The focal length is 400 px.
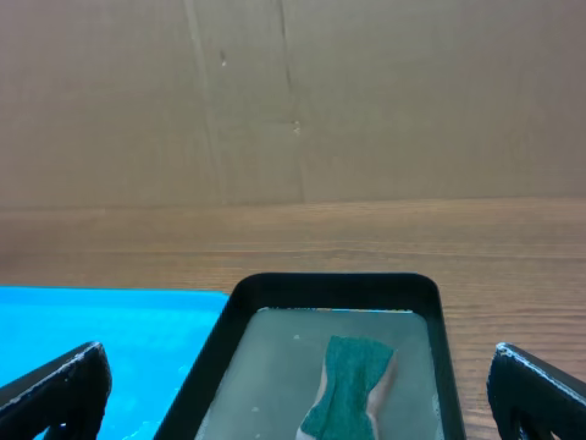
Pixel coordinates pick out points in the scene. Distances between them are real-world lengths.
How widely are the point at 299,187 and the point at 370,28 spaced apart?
0.836 ft

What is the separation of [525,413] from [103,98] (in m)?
0.728

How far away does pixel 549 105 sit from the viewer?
0.515 m

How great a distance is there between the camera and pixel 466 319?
0.362 metres

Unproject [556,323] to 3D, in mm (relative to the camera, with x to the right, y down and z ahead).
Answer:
(231, 91, 343)

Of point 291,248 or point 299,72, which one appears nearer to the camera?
point 291,248

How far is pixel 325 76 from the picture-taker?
56.5cm

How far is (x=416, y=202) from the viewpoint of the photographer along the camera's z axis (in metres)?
0.605

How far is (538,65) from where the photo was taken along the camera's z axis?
1.637 feet

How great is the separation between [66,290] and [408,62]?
52.3cm

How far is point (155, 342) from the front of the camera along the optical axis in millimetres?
386

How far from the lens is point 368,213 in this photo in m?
0.591

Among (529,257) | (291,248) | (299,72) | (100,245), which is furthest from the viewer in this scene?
(100,245)

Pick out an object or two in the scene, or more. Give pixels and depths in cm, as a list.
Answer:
- cardboard wall [300,99]: 58.8 cm

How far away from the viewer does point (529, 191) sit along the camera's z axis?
0.568m

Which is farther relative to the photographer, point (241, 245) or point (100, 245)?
point (100, 245)

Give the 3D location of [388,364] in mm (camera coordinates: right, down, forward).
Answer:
(73, 110, 299)

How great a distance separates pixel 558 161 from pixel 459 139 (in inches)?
5.39
